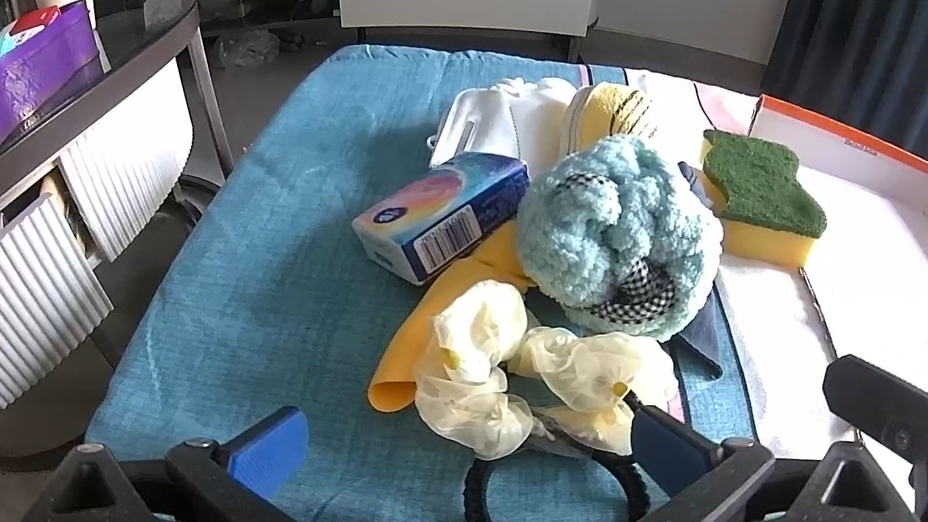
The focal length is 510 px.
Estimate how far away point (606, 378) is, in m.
0.16
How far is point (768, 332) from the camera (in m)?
0.22
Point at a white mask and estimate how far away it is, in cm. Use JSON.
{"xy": [487, 127], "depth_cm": 29.9}
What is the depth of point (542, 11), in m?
1.04
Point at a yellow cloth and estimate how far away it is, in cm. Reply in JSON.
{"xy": [419, 338], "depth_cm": 18.4}
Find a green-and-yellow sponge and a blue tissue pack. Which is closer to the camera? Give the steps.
Green-and-yellow sponge: pixel (760, 198), depth ≈ 24.7 cm
Blue tissue pack: pixel (443, 221), depth ≈ 21.5 cm
Depths: 21.5 < 24.7
Closer: blue tissue pack
